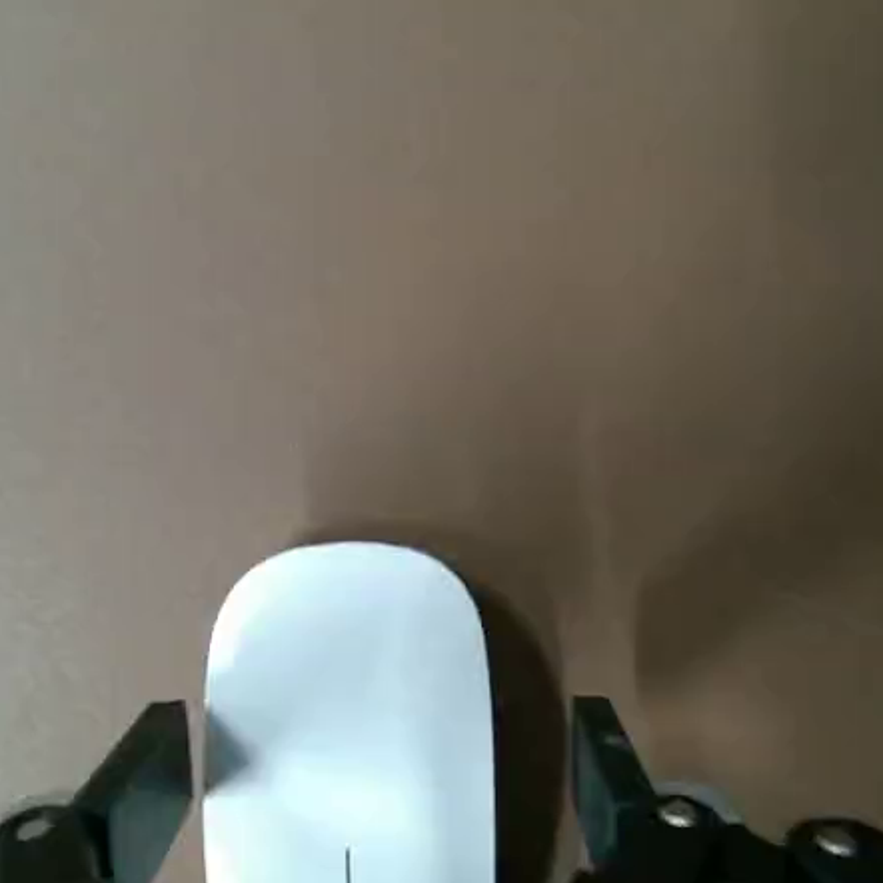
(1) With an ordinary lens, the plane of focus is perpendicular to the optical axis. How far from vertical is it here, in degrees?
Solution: 87°
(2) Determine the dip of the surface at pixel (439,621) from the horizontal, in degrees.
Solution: 16°
